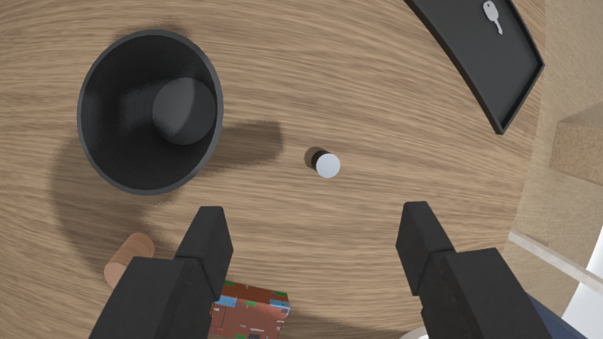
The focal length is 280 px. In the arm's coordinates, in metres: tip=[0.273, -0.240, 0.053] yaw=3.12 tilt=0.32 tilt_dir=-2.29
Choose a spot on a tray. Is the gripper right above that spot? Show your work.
Tray: at (485, 53)
Going straight down, the gripper lands at: (281, 165)
Gap right in the image ≈ 0.228 m
Gap up in the image ≈ 0.118 m
Image right, in the arm's axes = (cos(yaw), sin(yaw)) = (cos(3.12), sin(3.12)) = (-1.000, 0.022)
Image up, in the arm's axes = (-sin(yaw), cos(yaw)) = (-0.022, -1.000)
Move = gap right × image right + gap up × image up = 0.228 × (-1.000, 0.022) + 0.118 × (-0.022, -1.000) = (-0.231, -0.113) m
Goal = tip + move = (0.273, -0.240) + (-0.231, -0.113) = (0.042, -0.353) m
Distance to move = √((-0.231)² + (-0.113)²) = 0.257 m
Lined up (within 0.02 m)? 0.257 ≥ 0.02, so no
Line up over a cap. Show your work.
Cap: at (325, 163)
Going straight down, the gripper lands at: (281, 165)
Gap right in the image ≈ 0.034 m
Gap up in the image ≈ 0.004 m
Image right, in the arm's axes = (cos(yaw), sin(yaw)) = (cos(3.12), sin(3.12)) = (-1.000, 0.022)
Image up, in the arm's axes = (-sin(yaw), cos(yaw)) = (-0.022, -1.000)
Move = gap right × image right + gap up × image up = 0.034 × (-1.000, 0.022) + 0.004 × (-0.022, -1.000) = (-0.034, -0.003) m
Goal = tip + move = (0.273, -0.240) + (-0.034, -0.003) = (0.239, -0.243) m
Distance to move = √((-0.034)² + (-0.003)²) = 0.034 m
Lined up before moving (within 0.02 m)? 0.034 ≥ 0.02, so no
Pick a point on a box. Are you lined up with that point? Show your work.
Box: at (249, 313)
Going straight down, the gripper lands at: (281, 165)
Gap right in the image ≈ -0.043 m
Gap up in the image ≈ -0.132 m
Image right, in the arm's axes = (cos(yaw), sin(yaw)) = (cos(3.12), sin(3.12)) = (-1.000, 0.022)
Image up, in the arm's axes = (-sin(yaw), cos(yaw)) = (-0.022, -1.000)
Move = gap right × image right + gap up × image up = -0.043 × (-1.000, 0.022) + (-0.132) × (-0.022, -1.000) = (0.046, 0.131) m
Goal = tip + move = (0.273, -0.240) + (0.046, 0.131) = (0.319, -0.109) m
Distance to move = √(0.046² + 0.131²) = 0.139 m
Lined up (within 0.02 m)? 0.139 ≥ 0.02, so no
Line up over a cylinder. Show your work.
Cylinder: at (125, 254)
Going straight down, the gripper lands at: (281, 165)
Gap right in the image ≈ -0.135 m
Gap up in the image ≈ -0.051 m
Image right, in the arm's axes = (cos(yaw), sin(yaw)) = (cos(3.12), sin(3.12)) = (-1.000, 0.022)
Image up, in the arm's axes = (-sin(yaw), cos(yaw)) = (-0.022, -1.000)
Move = gap right × image right + gap up × image up = -0.135 × (-1.000, 0.022) + (-0.051) × (-0.022, -1.000) = (0.136, 0.048) m
Goal = tip + move = (0.273, -0.240) + (0.136, 0.048) = (0.409, -0.192) m
Distance to move = √(0.136² + 0.048²) = 0.144 m
Lined up before moving (within 0.02 m)? 0.144 ≥ 0.02, so no
